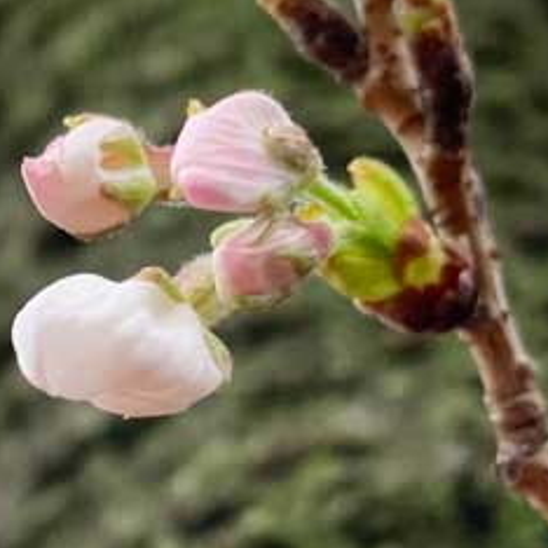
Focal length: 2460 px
Operator: narrower than 2 cm, the pink flower bud near (118, 347)? Return a boolean.
Robot: True
Operator: Along its longest axis, how long is the pink flower bud near (118, 347)?
Robot: 1.2 cm.
